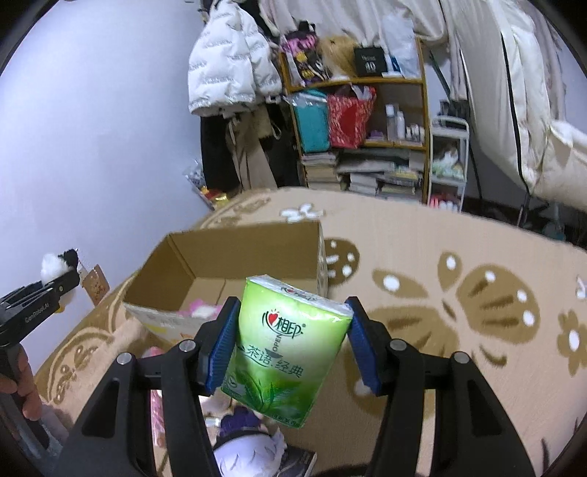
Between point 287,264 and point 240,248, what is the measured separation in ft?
0.237

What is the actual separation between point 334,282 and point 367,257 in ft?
0.253

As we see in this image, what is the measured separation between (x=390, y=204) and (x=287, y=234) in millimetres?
319

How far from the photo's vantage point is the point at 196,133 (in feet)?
3.888

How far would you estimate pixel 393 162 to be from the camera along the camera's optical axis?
103.4 centimetres

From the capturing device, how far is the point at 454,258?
31.5cm

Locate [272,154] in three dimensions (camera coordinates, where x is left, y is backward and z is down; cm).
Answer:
(11.6, -122.8, -51.1)

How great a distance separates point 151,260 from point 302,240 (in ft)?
0.718

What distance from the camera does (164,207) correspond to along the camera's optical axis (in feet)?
3.797

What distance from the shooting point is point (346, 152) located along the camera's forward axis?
1128 millimetres

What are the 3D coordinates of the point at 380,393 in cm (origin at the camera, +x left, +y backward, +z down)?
(-3.0, -6.1, 5.1)

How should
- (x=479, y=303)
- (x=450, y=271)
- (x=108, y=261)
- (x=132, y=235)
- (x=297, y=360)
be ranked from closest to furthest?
(x=297, y=360)
(x=479, y=303)
(x=450, y=271)
(x=108, y=261)
(x=132, y=235)

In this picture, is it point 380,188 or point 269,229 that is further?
point 380,188

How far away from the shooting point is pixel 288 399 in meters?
0.090

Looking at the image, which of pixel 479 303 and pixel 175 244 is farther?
pixel 175 244

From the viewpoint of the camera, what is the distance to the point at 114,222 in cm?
91.6

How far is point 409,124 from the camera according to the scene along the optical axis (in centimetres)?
96.5
